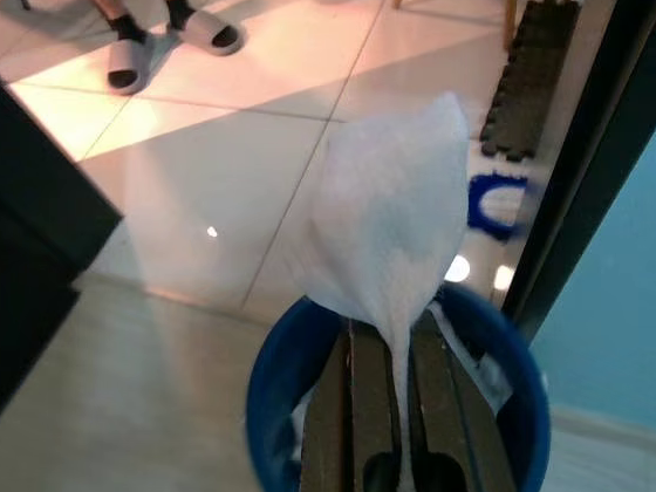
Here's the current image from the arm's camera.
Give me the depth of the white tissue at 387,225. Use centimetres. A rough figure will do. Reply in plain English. In this image, the depth of the white tissue at 387,225 is roughly 9 centimetres.
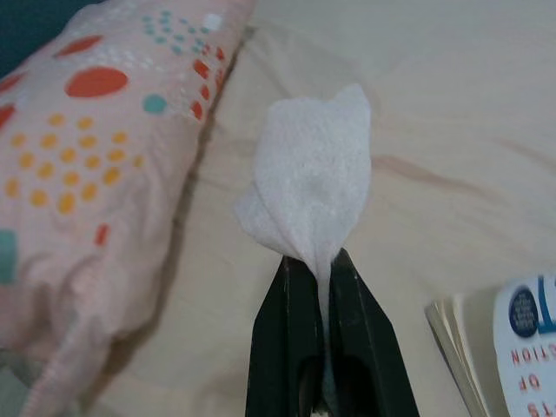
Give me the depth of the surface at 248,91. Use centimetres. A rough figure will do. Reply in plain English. In this image, the depth of the surface at 248,91 is roughly 56 centimetres.
